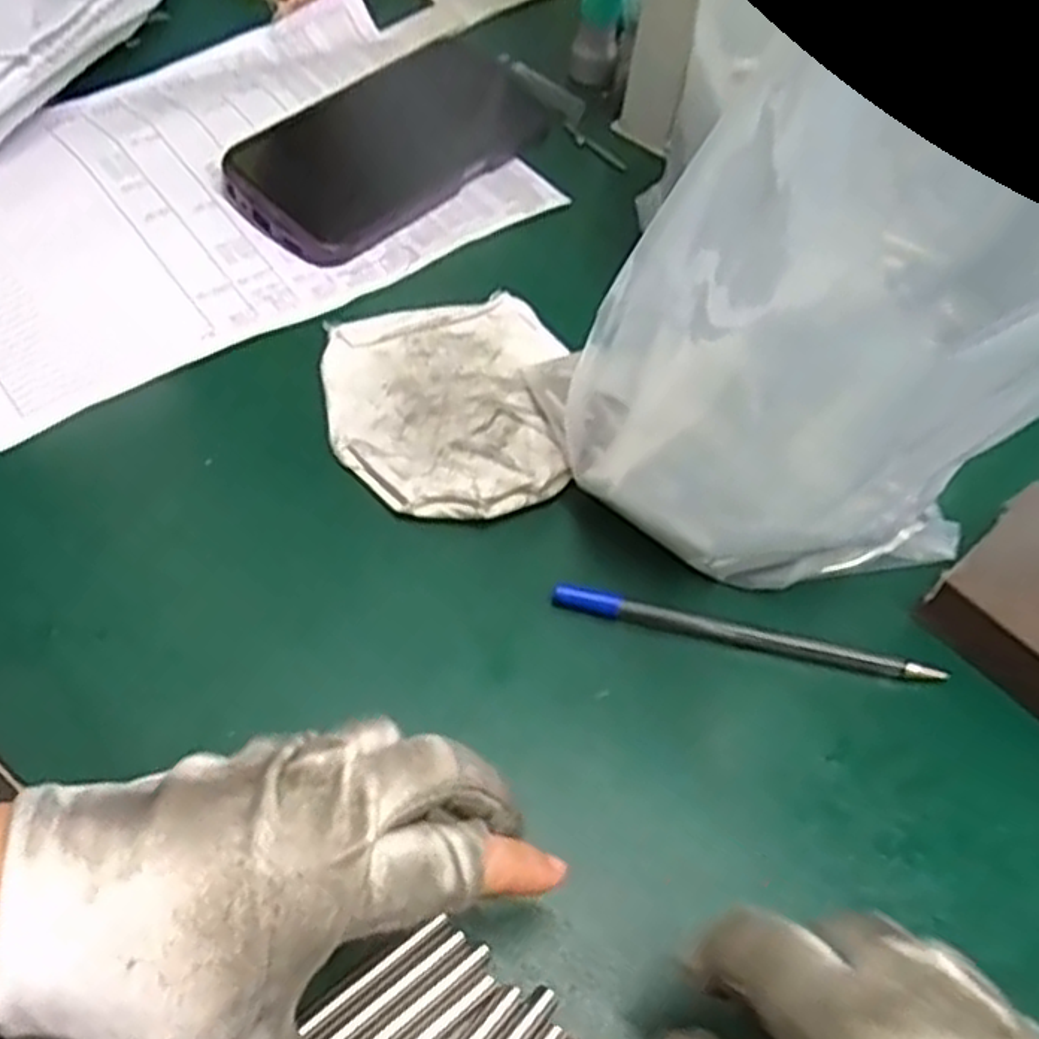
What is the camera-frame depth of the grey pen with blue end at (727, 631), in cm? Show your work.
Edges: (552, 594), (946, 681)
Real size across the line of sight: about 14.8 cm
Size in pixels = sqrt((946 - 552)^2 + (681 - 594)^2) = 403 px
Focal length: about 960 px
Depth = focal length * real size / size in pixels = 960 * 14.8 / 403 = 35.3 cm
